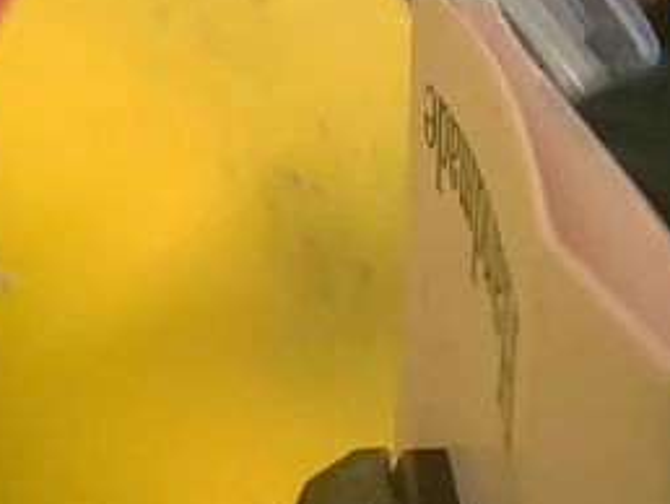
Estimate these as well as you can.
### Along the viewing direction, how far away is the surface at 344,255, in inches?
11.0 in or so.

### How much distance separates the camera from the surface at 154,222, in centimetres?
Its depth is about 23.0 cm.

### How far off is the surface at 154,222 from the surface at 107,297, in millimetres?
Just about 31 mm.

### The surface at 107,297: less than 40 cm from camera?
Yes

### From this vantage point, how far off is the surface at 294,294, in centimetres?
About 25.2 cm from the camera.

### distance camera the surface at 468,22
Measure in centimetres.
About 8.2 cm.

